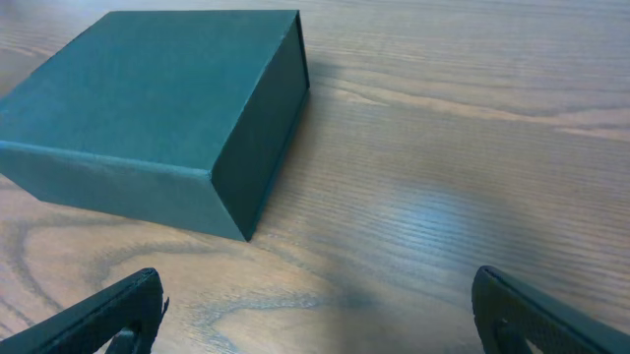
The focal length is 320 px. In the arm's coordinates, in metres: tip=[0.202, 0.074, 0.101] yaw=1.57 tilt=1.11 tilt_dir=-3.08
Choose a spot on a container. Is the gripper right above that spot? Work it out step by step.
Container: at (165, 118)
Going straight down, the gripper lands: below the image
Offset right in the image: about -0.097 m
Offset up in the image: about 0.123 m
Image right, in the arm's axes = (cos(yaw), sin(yaw)) = (cos(1.57), sin(1.57)) = (0.001, 1.000)
Image up, in the arm's axes = (-sin(yaw), cos(yaw)) = (-1.000, 0.001)
Move = offset right * image right + offset up * image up = -0.097 * (0.001, 1.000) + 0.123 * (-1.000, 0.001) = (-0.123, -0.097) m
Goal = tip + move = (0.202, 0.074) + (-0.123, -0.097) = (0.079, -0.023) m
Distance to move = sqrt((-0.123)^2 + (-0.097)^2) = 0.157 m
Lined up (within 0.02 m)? 0.157 >= 0.02, so no
